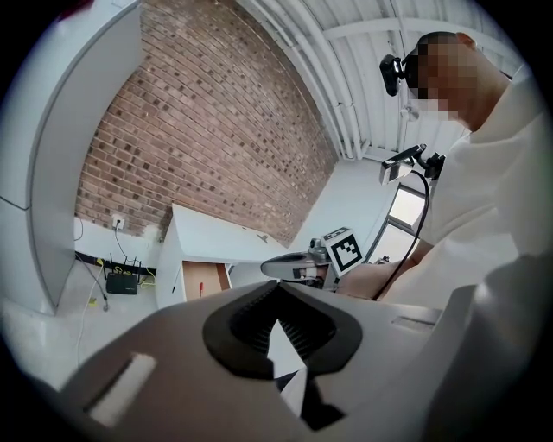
[request] Say the depth of the spot at pixel (x=368, y=253). Give it in feet.
[reply] 6.2 feet
[request] What is the depth value of the spot at pixel (x=289, y=123) in feet?
[reply] 4.2 feet
[request] How far into the scene is the spot at pixel (x=342, y=154), counting from the camera in feet?
[reply] 6.9 feet
[request] Find the distance between the spot at pixel (x=278, y=111) and the camera. Give it in feet.
[reply] 3.7 feet
[request] Of the spot at pixel (x=188, y=137) and the spot at pixel (x=225, y=129), which is a longer way from the camera?
[reply] the spot at pixel (x=225, y=129)
[request] How far back from the lens is the spot at pixel (x=393, y=226) in feet?
[reply] 6.0 feet
